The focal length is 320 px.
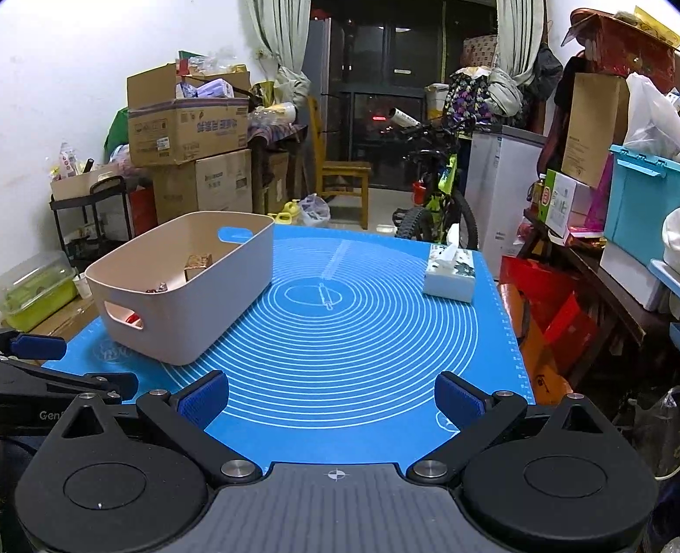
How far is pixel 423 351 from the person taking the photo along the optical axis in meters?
0.431

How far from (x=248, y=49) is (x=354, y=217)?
149.9 centimetres

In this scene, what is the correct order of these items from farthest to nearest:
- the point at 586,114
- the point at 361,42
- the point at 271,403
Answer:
the point at 361,42 > the point at 586,114 > the point at 271,403

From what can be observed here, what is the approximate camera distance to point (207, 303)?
0.378 m

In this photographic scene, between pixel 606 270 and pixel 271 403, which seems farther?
pixel 606 270

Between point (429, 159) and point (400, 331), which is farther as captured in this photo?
point (429, 159)

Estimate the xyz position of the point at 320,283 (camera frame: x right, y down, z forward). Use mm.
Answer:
(-35, 12, 594)

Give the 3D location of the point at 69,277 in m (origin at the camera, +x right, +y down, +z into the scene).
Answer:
(-0.953, -0.016, 0.856)

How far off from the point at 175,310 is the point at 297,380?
0.541 feet

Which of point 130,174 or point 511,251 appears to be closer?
point 130,174

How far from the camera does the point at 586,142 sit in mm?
828

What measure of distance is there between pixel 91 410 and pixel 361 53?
3606 mm

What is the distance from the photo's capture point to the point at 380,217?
2.540 m

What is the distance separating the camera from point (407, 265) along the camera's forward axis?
68.0cm

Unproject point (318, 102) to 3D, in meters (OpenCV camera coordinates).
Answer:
(-0.160, -1.316, 2.210)

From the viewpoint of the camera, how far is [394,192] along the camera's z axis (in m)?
3.297

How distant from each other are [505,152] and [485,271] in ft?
3.331

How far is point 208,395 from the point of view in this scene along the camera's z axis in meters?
0.103

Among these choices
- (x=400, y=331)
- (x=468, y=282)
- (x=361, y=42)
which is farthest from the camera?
(x=361, y=42)

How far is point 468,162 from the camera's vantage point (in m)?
1.939

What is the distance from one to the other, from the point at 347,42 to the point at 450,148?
2315 mm

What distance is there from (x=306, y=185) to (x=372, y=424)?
2.110m

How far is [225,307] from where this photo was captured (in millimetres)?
421
